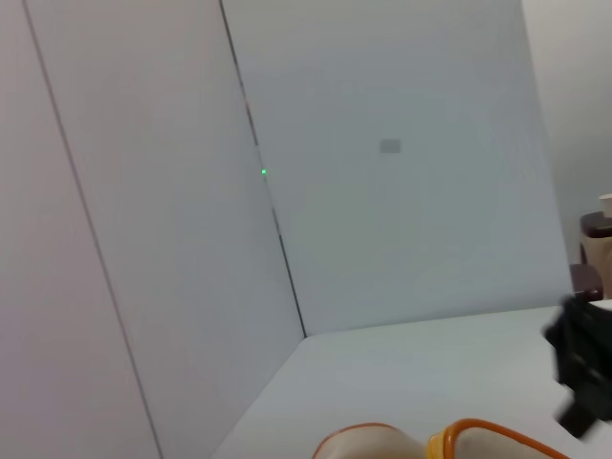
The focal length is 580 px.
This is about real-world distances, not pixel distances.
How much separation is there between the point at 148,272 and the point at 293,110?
39.4cm

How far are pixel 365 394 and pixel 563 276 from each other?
335 millimetres

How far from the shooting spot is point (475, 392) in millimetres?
631

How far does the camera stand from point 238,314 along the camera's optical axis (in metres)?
0.767

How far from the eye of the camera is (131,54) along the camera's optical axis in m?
0.650

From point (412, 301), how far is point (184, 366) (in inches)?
15.52

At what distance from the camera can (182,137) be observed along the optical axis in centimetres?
71.8

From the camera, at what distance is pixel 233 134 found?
2.810 feet

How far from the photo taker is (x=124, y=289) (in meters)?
0.566

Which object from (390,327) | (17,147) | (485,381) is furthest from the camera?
(390,327)

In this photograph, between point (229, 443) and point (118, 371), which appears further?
point (229, 443)

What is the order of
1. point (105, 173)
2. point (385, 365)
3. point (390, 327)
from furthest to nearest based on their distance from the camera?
point (390, 327)
point (385, 365)
point (105, 173)

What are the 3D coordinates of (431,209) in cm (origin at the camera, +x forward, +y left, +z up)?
(85.2, -19.3, 3.3)

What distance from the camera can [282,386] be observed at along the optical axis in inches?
30.67

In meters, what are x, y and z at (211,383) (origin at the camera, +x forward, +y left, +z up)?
(0.675, 0.101, -0.176)

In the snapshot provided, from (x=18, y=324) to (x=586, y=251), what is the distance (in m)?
2.326

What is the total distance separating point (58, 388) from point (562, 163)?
2.153 metres

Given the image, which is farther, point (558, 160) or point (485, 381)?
point (558, 160)

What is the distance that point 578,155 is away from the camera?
219.7cm

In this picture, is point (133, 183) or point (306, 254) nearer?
point (133, 183)

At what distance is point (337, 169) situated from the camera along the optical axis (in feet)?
2.913

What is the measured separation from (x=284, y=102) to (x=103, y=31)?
1.097 feet

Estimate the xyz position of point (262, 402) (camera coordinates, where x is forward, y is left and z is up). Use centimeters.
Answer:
(75.0, 4.8, -21.8)
